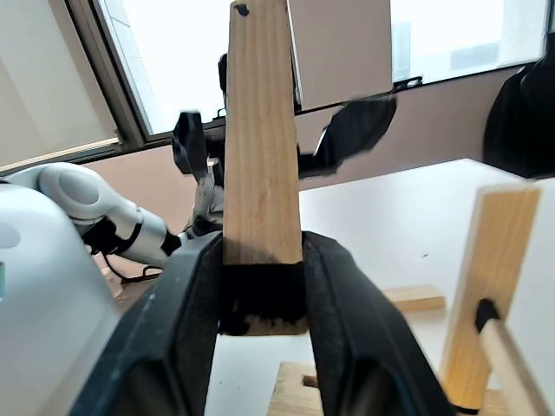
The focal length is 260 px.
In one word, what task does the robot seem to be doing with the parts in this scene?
Assembly
Find the distance between the spot at pixel (287, 237) and the camera. Round it. Reply in plain English.
4 inches from the camera.
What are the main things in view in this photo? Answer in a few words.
Gripper, wooden pieces, white table, robot arm, windows
Work out whether the spot at pixel (257, 104) or the spot at pixel (294, 331) is the more distant one. Reply in plain English.
I'd go with the spot at pixel (257, 104).
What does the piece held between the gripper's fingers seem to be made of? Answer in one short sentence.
It seems to be made of light-coloured wood.
